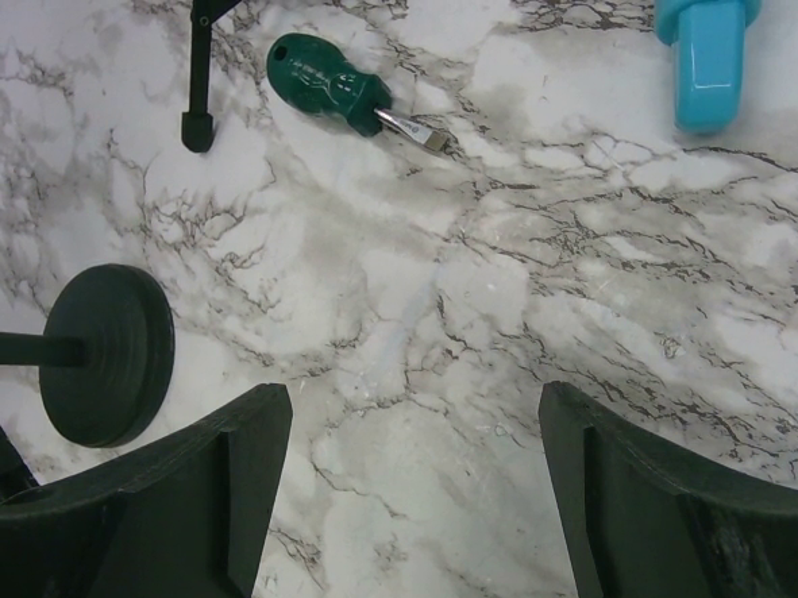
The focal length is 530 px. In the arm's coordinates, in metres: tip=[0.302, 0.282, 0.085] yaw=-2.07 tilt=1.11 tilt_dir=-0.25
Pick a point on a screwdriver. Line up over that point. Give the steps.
Screwdriver: at (324, 81)
Spot straight below the gripper: (497, 404)
Offset right in the image ≈ -0.063 m
Offset up in the image ≈ 0.141 m
Image right, in the arm's axes = (cos(yaw), sin(yaw)) = (cos(-2.07), sin(-2.07)) = (-0.479, -0.878)
Image up, in the arm's axes = (-sin(yaw), cos(yaw)) = (0.878, -0.479)
Move = offset right · image right + offset up · image up = -0.063 · (-0.479, -0.878) + 0.141 · (0.878, -0.479) = (0.154, -0.012) m
Target = tip + move = (0.302, 0.282) + (0.154, -0.012) = (0.456, 0.270) m
Length of the move = √(0.154² + (-0.012)²) = 0.154 m
Lined up before the move (within 0.02 m)? 0.154 ≥ 0.02, so no
